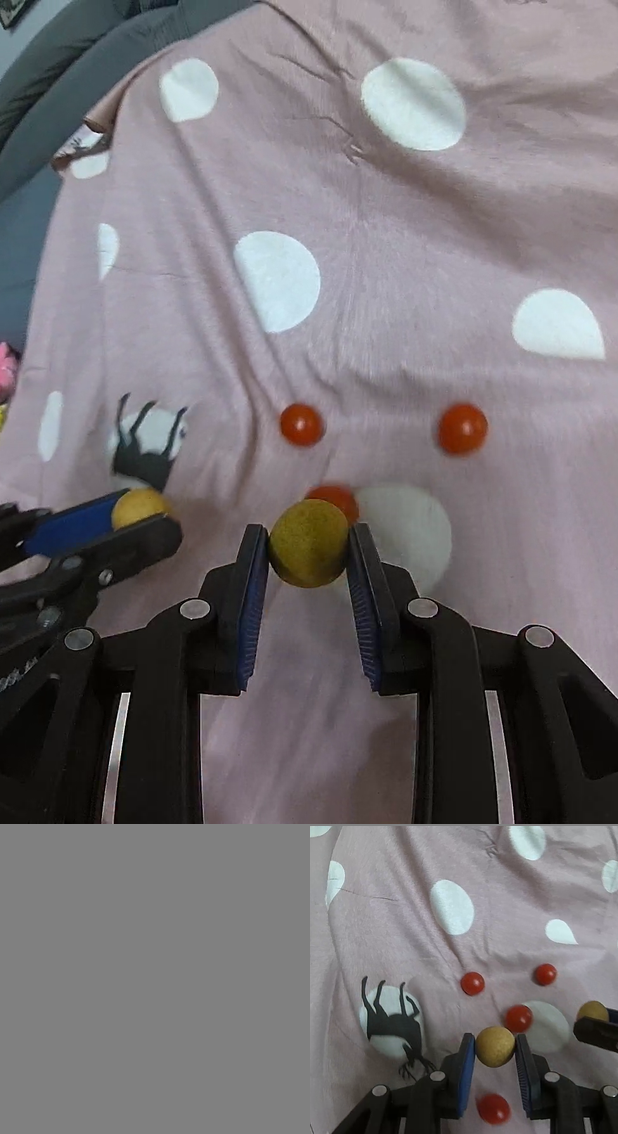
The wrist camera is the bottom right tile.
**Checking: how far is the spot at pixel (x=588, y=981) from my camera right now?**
24 centimeters

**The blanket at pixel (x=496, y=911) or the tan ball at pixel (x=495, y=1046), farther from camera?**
the blanket

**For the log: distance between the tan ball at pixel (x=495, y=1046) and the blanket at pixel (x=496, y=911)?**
21 centimeters

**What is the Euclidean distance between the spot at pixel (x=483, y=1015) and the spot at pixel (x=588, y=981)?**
17 centimeters

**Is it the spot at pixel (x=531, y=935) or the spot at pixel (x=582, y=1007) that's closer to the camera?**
the spot at pixel (x=582, y=1007)

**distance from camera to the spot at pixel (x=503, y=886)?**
26 centimeters

